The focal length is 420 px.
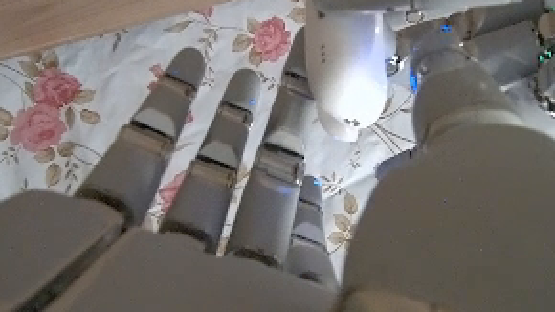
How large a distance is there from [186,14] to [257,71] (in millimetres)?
107

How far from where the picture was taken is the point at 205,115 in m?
0.529

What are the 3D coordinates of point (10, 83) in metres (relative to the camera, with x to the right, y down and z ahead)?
(-0.312, -0.079, 0.512)

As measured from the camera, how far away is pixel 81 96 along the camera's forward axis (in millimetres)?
520

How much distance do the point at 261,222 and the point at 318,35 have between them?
59 mm

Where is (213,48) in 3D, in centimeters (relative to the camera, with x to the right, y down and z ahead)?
(-7.8, -12.2, 52.9)

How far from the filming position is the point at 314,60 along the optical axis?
0.139 meters

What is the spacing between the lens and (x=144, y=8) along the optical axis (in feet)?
1.527

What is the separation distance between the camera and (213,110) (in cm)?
52.9

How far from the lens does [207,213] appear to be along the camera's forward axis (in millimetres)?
114

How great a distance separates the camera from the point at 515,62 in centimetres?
16.5

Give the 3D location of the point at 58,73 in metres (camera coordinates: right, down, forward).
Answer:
(-0.260, -0.090, 0.519)

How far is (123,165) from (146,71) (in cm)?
43.9

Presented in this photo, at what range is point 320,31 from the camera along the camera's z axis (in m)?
0.136

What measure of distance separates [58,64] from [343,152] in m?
0.359

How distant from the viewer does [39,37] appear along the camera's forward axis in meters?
0.457
